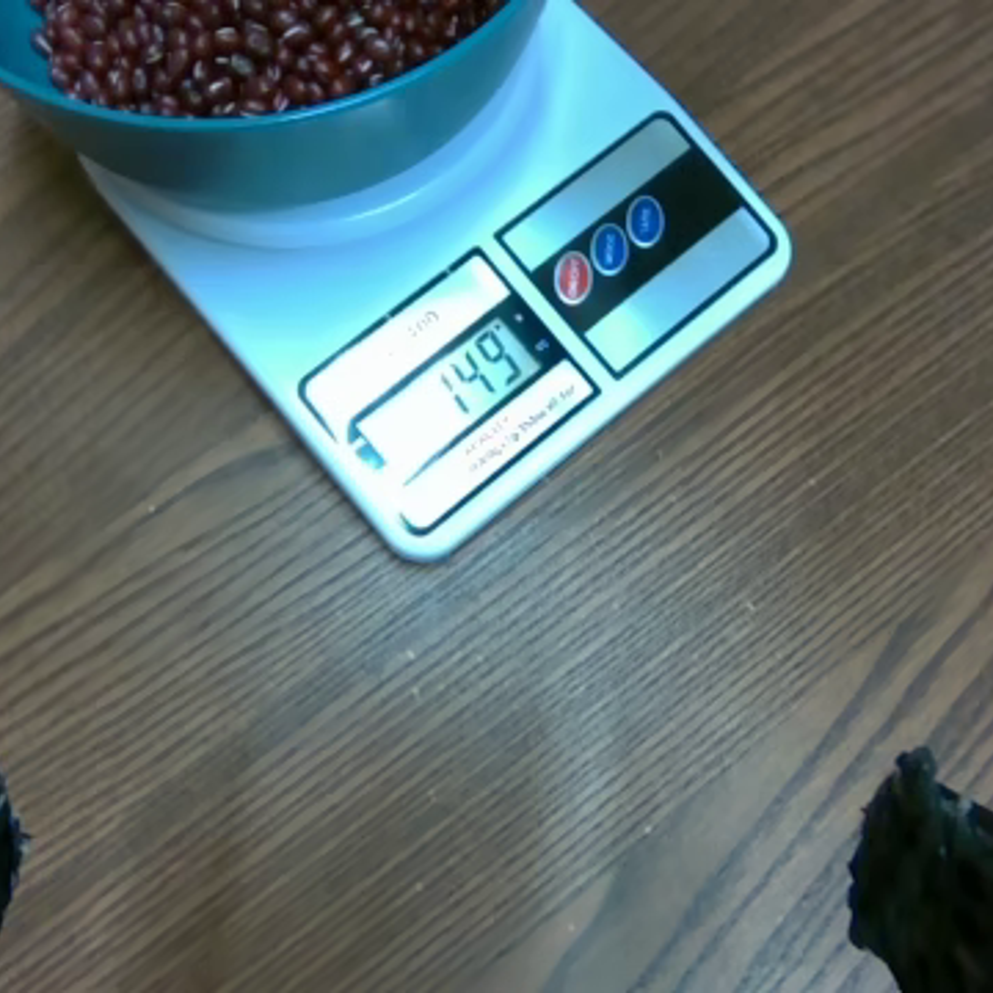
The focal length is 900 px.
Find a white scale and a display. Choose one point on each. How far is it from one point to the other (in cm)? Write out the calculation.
White scale: at (453, 313), depth ≈ 25.7 cm
Display: at (484, 368), depth ≈ 25.5 cm
Gap in the image plane ≈ 1.8 cm
Depth gap = 25.7 - 25.5 = 0.2 cm
Distance = √(gap in the image plane² + depth gap²) = √(1.8² + 0.2²) = 1.8 cm
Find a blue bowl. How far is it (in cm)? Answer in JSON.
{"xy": [288, 161], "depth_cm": 19.7}
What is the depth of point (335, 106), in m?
0.177
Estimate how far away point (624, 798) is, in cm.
24.5
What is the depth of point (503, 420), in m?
0.253
